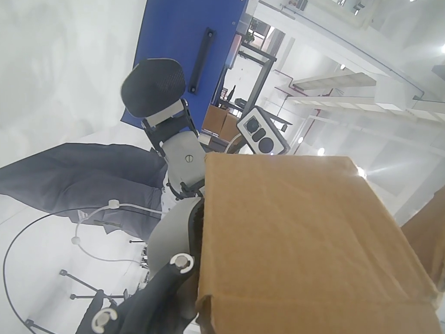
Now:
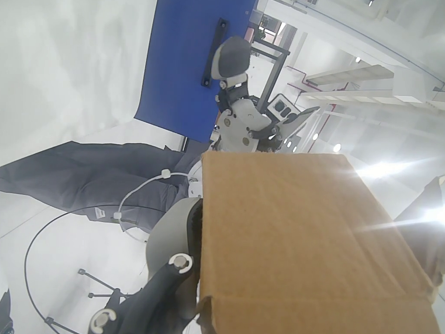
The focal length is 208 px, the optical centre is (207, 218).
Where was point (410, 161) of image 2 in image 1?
[388, 166]
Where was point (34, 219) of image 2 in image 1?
[13, 219]
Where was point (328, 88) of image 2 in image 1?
[313, 93]
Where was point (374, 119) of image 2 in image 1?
[356, 125]
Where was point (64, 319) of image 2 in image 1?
[45, 321]
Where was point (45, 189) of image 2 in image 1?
[26, 189]
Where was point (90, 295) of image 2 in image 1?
[71, 296]
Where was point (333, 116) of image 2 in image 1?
[317, 120]
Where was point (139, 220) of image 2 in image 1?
[123, 222]
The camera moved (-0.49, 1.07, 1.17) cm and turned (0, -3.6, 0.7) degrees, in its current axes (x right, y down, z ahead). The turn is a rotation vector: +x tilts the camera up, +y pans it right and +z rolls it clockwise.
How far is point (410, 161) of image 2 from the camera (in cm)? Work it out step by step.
Same point in image 1: (388, 166)
Lens distortion: too large to triangulate
Depth ≈ 453.3 cm
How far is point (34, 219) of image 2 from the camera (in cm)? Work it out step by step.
Same point in image 1: (13, 219)
Lens distortion: too large to triangulate
Depth ≈ 115.3 cm
